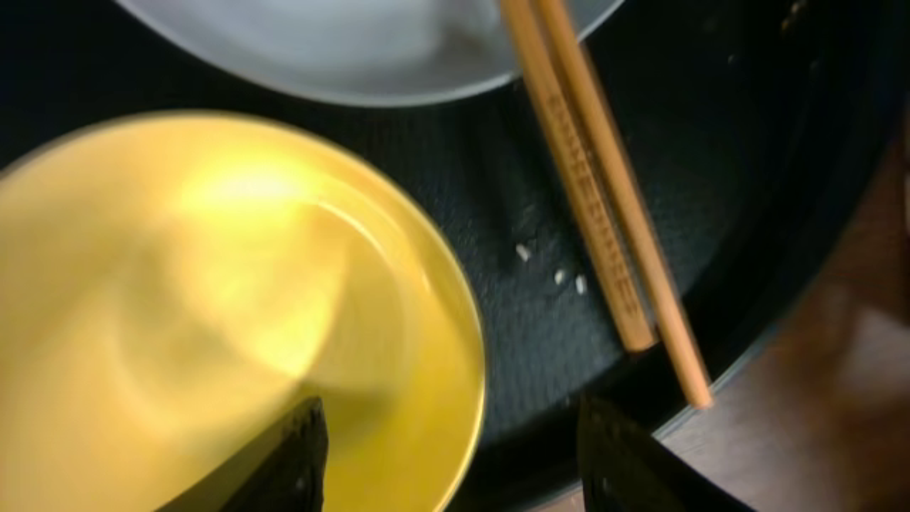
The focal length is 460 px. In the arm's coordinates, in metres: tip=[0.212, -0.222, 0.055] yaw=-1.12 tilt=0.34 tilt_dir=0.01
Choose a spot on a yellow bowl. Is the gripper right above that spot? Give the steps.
Yellow bowl: at (232, 279)
Going straight down, the gripper lands at: (429, 342)
Offset right in the image ≈ -0.060 m
Offset up in the image ≈ 0.019 m
Image right, in the arm's axes = (cos(yaw), sin(yaw)) = (cos(-1.12), sin(-1.12)) = (0.436, -0.900)
Image up, in the arm's axes = (-sin(yaw), cos(yaw)) = (0.900, 0.436)
Move = offset right · image right + offset up · image up = -0.060 · (0.436, -0.900) + 0.019 · (0.900, 0.436) = (-0.009, 0.062) m
Goal = tip + move = (0.212, -0.222) + (-0.009, 0.062) = (0.203, -0.160) m
Distance to move = √((-0.009)² + 0.062²) = 0.063 m
Lined up (within 0.02 m)? 0.063 ≥ 0.02, so no
